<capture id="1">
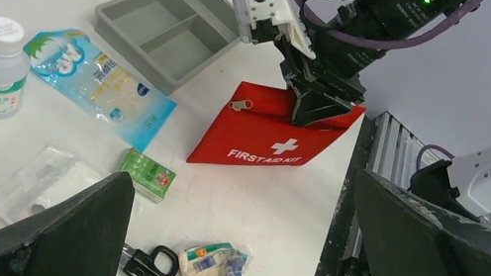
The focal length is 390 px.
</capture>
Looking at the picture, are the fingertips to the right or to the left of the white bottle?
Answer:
Right.
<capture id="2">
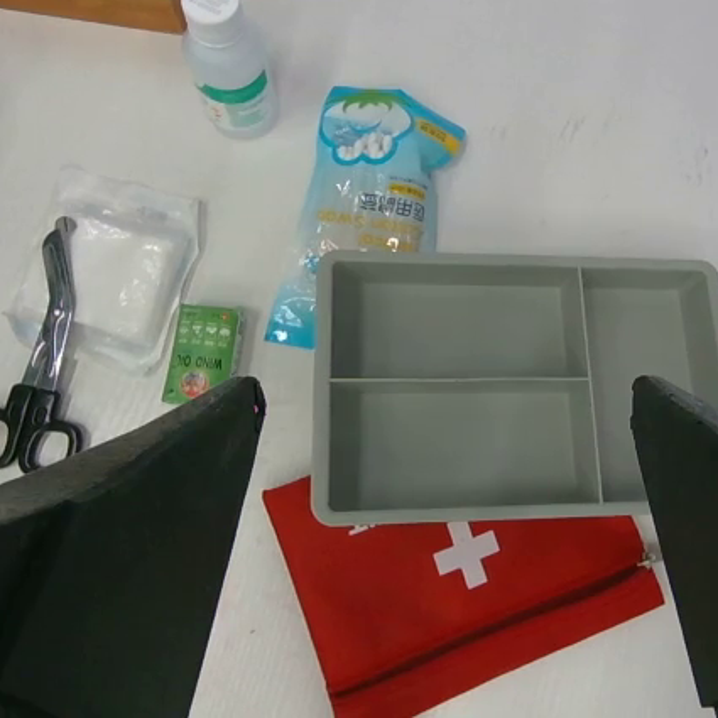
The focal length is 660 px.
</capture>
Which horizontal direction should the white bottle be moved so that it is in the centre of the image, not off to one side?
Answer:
Right.
